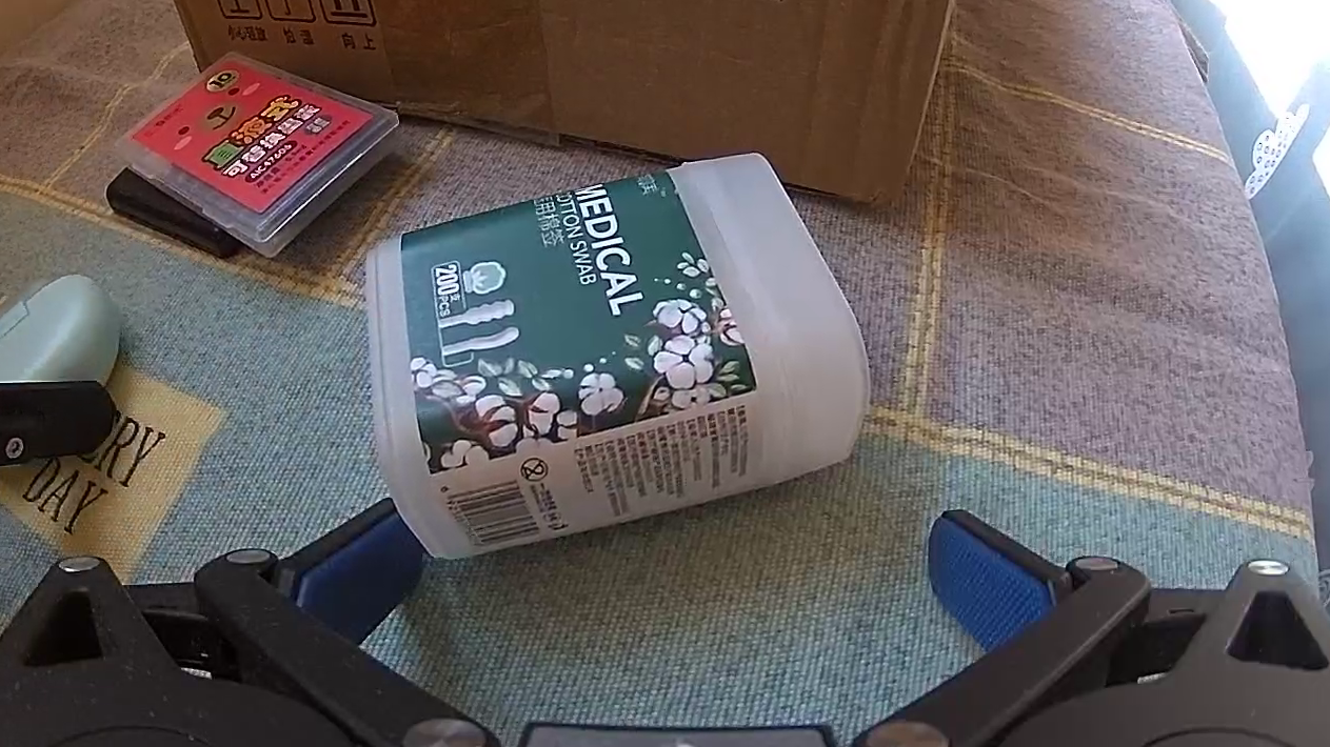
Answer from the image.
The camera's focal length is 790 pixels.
Set the gripper width for the cotton swab box at <597, 347>: how wide is it? In cm, please. Answer in JSON.
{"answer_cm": 8.2}
What's the z-distance of the cardboard box at <577, 31> from the camera? In cm, please. Answer in JSON.
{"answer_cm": 18.8}
